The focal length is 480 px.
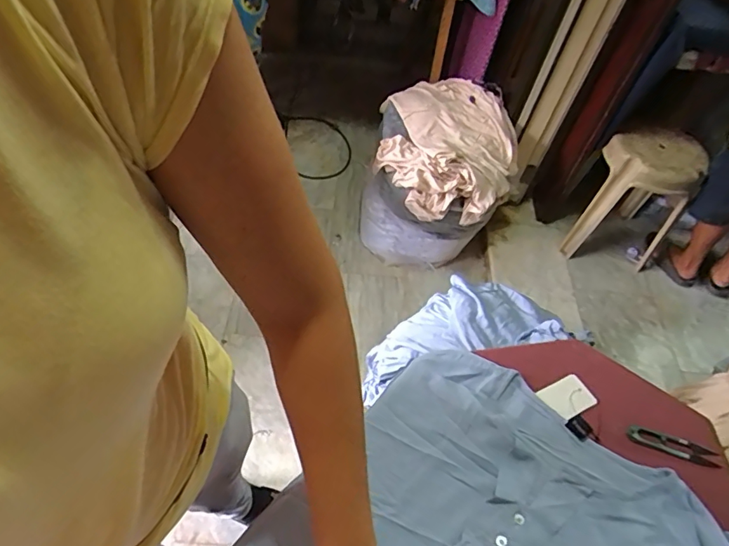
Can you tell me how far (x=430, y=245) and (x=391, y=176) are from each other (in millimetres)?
320

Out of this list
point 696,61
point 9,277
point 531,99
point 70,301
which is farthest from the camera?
point 531,99

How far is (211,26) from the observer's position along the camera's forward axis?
23.1 cm

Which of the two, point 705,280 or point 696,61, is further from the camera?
point 705,280

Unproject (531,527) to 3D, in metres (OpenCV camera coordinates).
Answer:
(0.177, 0.270, 0.515)

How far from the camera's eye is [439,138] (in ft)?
5.237

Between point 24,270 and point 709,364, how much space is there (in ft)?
6.220

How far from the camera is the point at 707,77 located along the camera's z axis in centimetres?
144.9

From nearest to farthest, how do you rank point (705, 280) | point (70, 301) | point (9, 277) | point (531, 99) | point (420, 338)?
point (9, 277) → point (70, 301) → point (420, 338) → point (531, 99) → point (705, 280)

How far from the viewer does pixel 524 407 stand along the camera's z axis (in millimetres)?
610

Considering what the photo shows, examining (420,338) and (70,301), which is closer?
(70,301)

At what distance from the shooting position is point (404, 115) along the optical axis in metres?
1.625

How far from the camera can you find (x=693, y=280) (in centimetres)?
178.6

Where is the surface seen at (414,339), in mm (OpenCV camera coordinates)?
(98, 131, 945)

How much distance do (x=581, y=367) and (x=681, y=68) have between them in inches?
48.47

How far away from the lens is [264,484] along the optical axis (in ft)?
4.248

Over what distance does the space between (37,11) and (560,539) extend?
0.599m

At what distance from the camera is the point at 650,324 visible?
1.671 meters

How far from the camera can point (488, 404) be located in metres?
0.606

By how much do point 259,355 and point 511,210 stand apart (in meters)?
1.144

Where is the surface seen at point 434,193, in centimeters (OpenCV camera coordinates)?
(21.8, -24.5, 150.8)

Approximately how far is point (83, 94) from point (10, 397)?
136 mm

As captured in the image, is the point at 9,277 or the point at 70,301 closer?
the point at 9,277
